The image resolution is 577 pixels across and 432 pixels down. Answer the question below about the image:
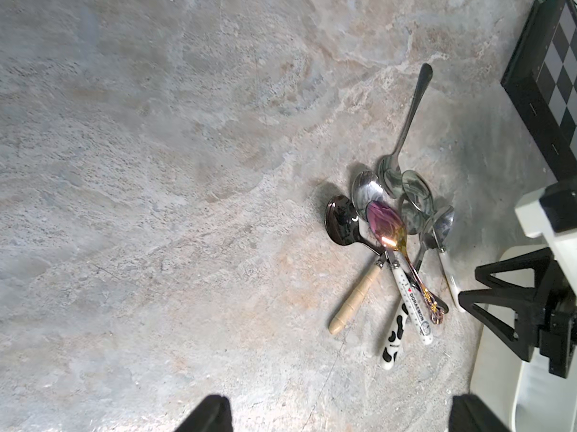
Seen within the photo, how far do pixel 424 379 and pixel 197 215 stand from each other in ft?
0.947

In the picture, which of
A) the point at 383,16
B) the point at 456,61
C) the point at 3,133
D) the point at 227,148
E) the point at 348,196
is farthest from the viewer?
the point at 456,61

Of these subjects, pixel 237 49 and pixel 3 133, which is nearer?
pixel 3 133

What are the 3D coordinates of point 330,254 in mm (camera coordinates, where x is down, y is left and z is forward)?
(34, -40, 292)

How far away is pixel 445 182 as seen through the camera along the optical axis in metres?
0.358

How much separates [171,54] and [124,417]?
0.231 m

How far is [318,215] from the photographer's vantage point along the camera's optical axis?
0.288m

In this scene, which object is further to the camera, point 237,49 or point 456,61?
point 456,61

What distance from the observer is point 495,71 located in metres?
0.404

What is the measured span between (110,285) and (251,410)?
0.137 meters

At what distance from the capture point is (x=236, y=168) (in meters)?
0.260

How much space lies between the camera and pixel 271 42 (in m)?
0.275

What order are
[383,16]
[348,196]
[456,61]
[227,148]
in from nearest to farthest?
[227,148] < [348,196] < [383,16] < [456,61]

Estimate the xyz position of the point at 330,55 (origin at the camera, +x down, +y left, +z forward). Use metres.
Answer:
(-0.138, -0.041, 0.298)

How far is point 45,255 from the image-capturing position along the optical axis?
0.214 meters

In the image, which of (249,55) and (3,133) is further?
(249,55)

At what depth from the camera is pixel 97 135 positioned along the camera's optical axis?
227 millimetres

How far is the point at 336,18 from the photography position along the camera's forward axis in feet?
0.990

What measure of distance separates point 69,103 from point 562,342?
15.61 inches

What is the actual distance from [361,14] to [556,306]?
0.310m

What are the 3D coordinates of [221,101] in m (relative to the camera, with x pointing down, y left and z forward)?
(-0.081, 0.048, 0.258)

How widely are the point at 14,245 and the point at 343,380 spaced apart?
256 millimetres

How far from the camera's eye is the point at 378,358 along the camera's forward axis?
0.308m
